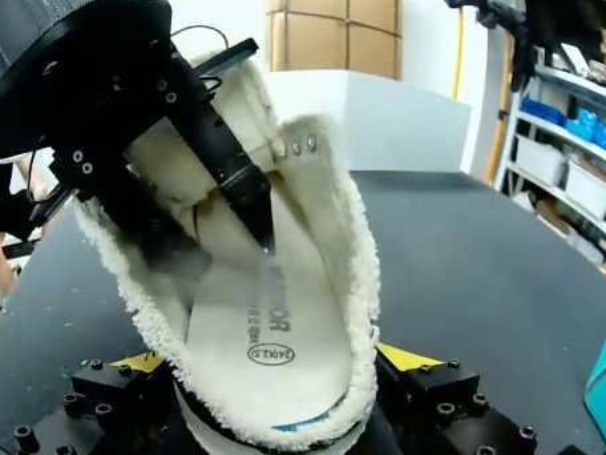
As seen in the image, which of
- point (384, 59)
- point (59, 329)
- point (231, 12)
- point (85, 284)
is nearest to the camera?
point (59, 329)

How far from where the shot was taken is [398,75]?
4.896ft

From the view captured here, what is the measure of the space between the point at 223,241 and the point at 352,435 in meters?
0.114

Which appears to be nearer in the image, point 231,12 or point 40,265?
point 40,265

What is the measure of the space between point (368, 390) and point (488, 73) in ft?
7.625

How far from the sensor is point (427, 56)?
1.516 metres

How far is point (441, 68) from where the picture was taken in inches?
63.11

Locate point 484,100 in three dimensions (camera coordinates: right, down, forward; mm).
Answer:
(1363, -965, 1620)

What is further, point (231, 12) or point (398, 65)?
point (398, 65)

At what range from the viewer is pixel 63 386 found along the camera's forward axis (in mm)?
82

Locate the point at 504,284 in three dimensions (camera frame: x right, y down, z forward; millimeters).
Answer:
(174, 44, 192)

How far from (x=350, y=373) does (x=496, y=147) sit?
210.2 cm

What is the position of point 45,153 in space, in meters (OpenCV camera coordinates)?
(-1.473, -0.479, 1.081)

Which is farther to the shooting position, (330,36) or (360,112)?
(330,36)

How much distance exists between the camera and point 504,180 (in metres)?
1.934

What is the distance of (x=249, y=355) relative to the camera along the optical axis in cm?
9.4

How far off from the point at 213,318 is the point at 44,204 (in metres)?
0.107

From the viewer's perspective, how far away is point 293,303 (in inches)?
4.69

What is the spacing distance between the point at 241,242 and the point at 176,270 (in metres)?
0.038

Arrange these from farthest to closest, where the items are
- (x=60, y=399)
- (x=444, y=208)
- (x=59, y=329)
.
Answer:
(x=444, y=208) → (x=59, y=329) → (x=60, y=399)

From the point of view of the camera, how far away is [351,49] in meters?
1.319

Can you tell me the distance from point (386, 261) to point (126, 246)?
17.3cm

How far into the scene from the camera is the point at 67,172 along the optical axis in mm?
88
